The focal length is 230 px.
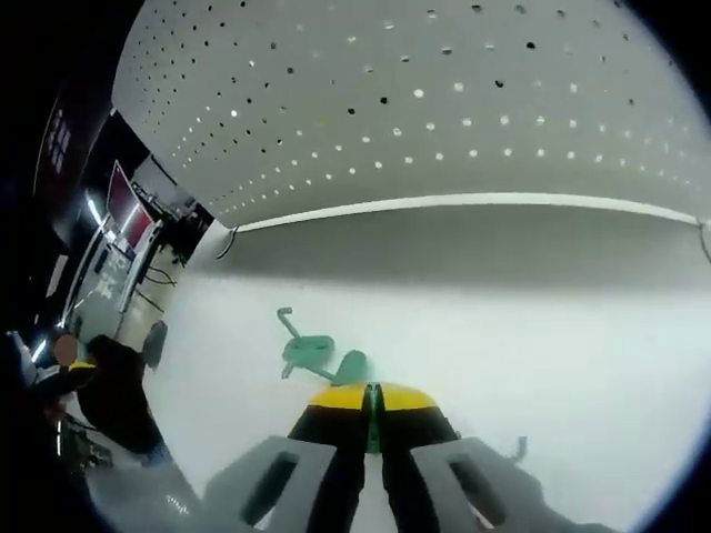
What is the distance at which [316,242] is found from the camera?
239 mm

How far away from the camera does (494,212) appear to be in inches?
6.58

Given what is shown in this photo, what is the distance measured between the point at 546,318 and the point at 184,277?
1.919ft

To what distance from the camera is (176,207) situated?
2.661 metres

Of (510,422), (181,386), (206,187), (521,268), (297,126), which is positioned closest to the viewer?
(510,422)

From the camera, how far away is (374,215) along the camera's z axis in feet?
0.730

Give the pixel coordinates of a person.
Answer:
(111,400)

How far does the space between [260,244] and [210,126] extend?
0.172 metres

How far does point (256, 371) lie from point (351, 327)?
10.2 centimetres

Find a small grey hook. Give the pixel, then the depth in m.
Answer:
(520, 446), 0.079 m

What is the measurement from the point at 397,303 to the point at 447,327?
0.040m

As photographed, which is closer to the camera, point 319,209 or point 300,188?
point 300,188

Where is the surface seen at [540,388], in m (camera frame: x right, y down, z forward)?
(0.094, 0.063, 0.092)

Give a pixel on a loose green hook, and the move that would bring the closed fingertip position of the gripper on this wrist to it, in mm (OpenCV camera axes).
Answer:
(306, 350), offset (-59, 3, 39)

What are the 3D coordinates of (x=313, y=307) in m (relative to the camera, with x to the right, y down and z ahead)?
(-0.047, 0.029, 0.193)

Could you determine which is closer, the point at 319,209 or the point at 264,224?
the point at 319,209

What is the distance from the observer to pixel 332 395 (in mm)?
88

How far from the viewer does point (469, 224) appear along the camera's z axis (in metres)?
0.172

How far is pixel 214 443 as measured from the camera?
0.151m

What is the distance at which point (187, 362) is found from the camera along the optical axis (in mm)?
237

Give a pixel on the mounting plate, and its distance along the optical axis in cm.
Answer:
(444,100), 11.3 cm
